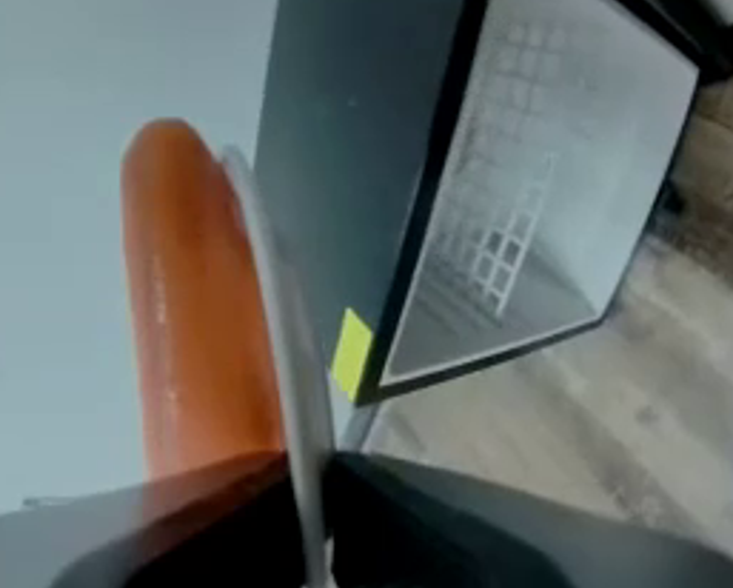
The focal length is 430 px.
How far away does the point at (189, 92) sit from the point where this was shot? about 484 mm
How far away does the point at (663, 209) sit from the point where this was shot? about 552 mm
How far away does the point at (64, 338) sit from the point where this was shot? about 616 mm
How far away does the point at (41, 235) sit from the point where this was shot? about 499 mm
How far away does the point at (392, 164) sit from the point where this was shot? about 298 mm
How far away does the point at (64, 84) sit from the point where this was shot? about 401 mm
